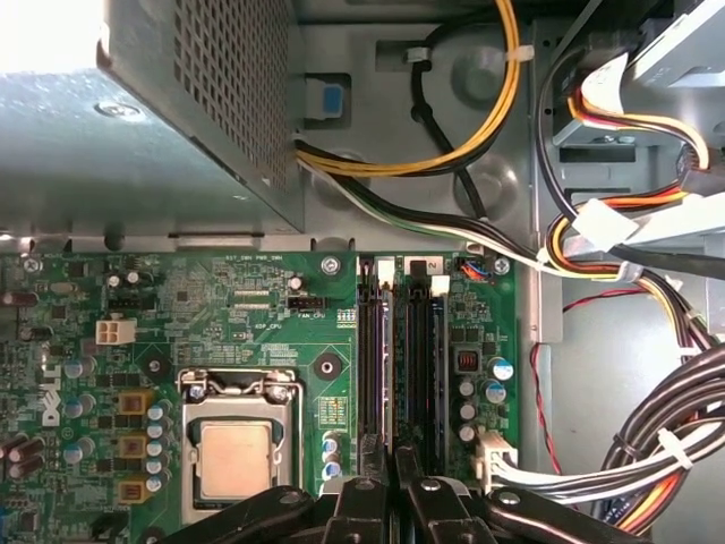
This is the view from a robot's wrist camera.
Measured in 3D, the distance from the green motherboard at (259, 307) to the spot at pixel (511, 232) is 11.5 cm.
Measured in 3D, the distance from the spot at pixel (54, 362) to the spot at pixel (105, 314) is 3.1 cm.
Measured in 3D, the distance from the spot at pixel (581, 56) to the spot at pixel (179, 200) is 12.9 cm.
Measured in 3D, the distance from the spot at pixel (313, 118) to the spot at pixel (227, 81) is 11.1 cm.
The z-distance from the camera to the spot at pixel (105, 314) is 19.4 cm.
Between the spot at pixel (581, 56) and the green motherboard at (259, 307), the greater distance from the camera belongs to the green motherboard at (259, 307).
